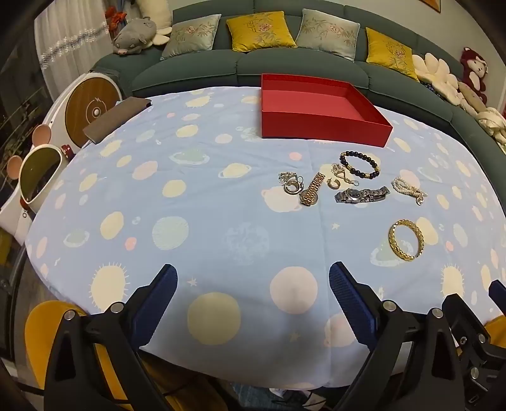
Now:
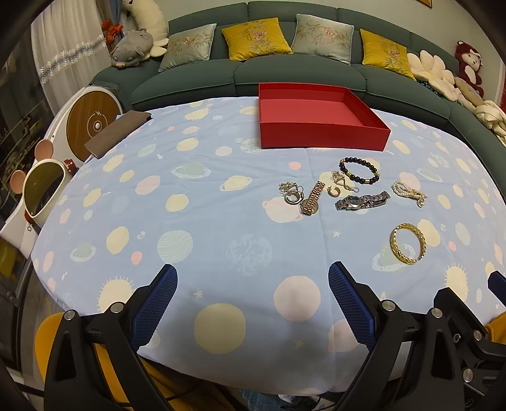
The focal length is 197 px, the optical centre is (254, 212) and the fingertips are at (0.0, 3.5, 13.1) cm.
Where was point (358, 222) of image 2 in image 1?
[357, 216]
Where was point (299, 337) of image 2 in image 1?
[295, 330]
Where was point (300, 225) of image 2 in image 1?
[299, 215]
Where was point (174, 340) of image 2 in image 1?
[167, 330]
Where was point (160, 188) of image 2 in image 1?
[157, 174]
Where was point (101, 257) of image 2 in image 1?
[94, 243]
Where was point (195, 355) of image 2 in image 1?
[188, 346]
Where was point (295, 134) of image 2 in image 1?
[296, 125]
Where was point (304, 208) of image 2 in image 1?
[303, 198]
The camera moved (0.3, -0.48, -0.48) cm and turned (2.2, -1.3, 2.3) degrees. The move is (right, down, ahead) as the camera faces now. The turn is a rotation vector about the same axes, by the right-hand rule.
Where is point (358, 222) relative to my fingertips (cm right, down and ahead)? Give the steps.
Same point in image 1: (357, 216)
Lens distortion: too large to triangulate
Depth by eye ~ 22.1 cm
Right of the camera ~ 13.0 cm
Down from the camera ~ 1.3 cm
Offset = (right, down, depth) - fingertips = (13.0, 1.3, 22.1) - (0.0, 3.5, 13.1) = (13.0, -2.2, 9.0) cm
If I closed now, would that point be between the fingertips? no
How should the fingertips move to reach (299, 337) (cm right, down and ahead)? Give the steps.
Same point in image 1: (295, 330)
Lens distortion: too large to triangulate
Depth by eye ~ 15.2 cm
Right of the camera ~ 4.2 cm
Down from the camera ~ 11.5 cm
Offset = (right, down, depth) - fingertips = (4.2, 11.5, 15.2) - (0.0, 3.5, 13.1) = (4.2, 8.0, 2.1) cm
If I closed now, would that point be between the fingertips? no
